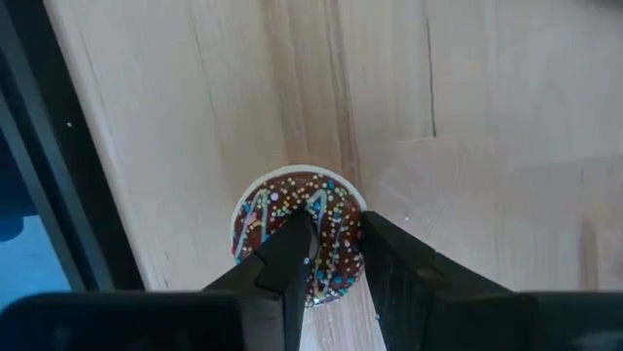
The straight-line distance between the brown sprinkled donut at (336, 231) and the dark frame rail at (58, 185) is 11.0cm.
The estimated depth of the brown sprinkled donut at (336, 231) from the camera is 9.9cm.
In this photo, of the surface at (356, 261) and the dark frame rail at (58, 185), the one closer to the camera is the surface at (356, 261).
The distance from the camera to the surface at (477, 69) is 10.1cm.
Comparing the surface at (165, 279) and the surface at (299, 299), the smaller distance from the camera belongs to the surface at (299, 299).
In camera coordinates, the surface at (352, 296) has a depth of 13.1cm.
Taking depth into account, the surface at (165, 279) and the surface at (299, 299) are 9.3cm apart.
